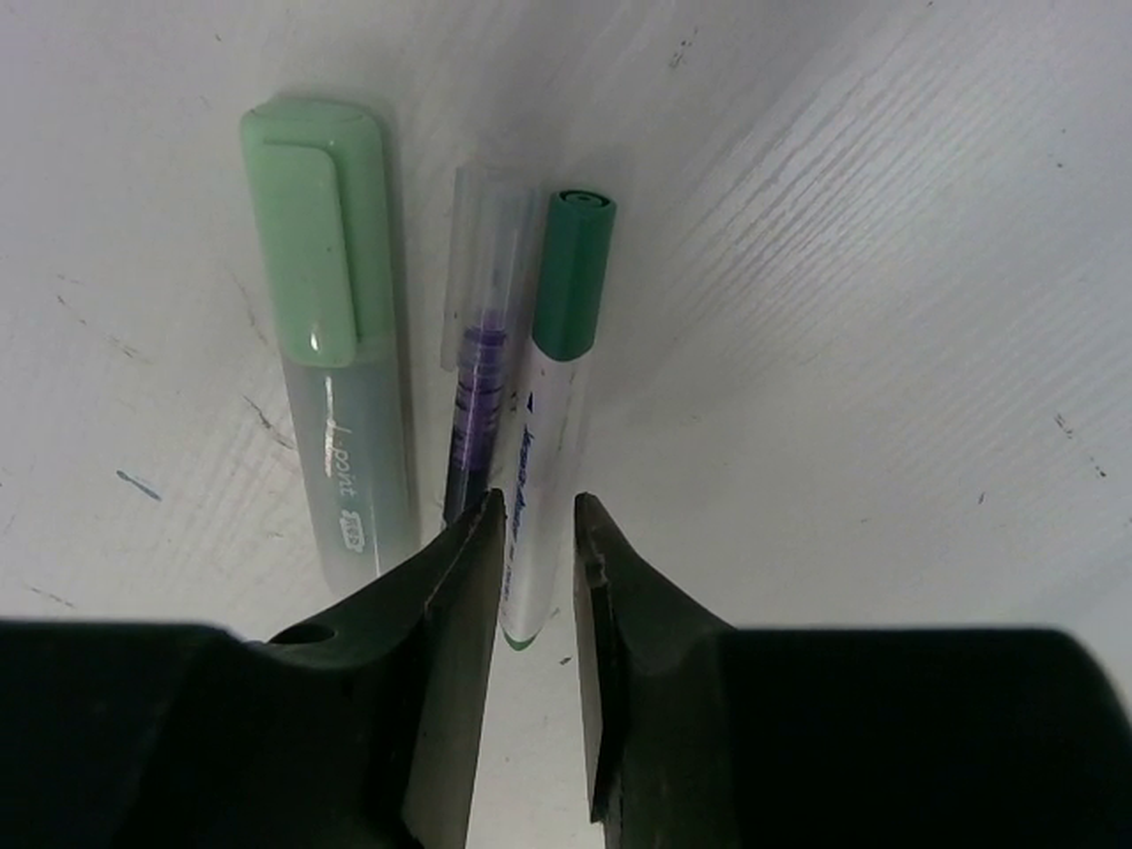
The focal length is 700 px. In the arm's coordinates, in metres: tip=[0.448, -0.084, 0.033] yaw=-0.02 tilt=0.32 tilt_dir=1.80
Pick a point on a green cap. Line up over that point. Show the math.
Green cap: pixel (579, 216)
Spot straight below the gripper: (542, 481)
Offset right in the image ≈ 0.008 m
Offset up in the image ≈ 0.061 m
Image right, in the arm's axes = (cos(yaw), sin(yaw)) = (cos(-0.02), sin(-0.02)) = (1.000, -0.020)
Image up, in the arm's axes = (-sin(yaw), cos(yaw)) = (0.020, 1.000)
Move = offset right * image right + offset up * image up = 0.008 * (1.000, -0.020) + 0.061 * (0.020, 1.000) = (0.009, 0.061) m
Goal = tip + move = (0.448, -0.084) + (0.009, 0.061) = (0.457, -0.023) m
Length of the move = sqrt(0.009^2 + 0.061^2) = 0.062 m
Lined up before the move (within 0.02 m)? 0.062 >= 0.02, so no
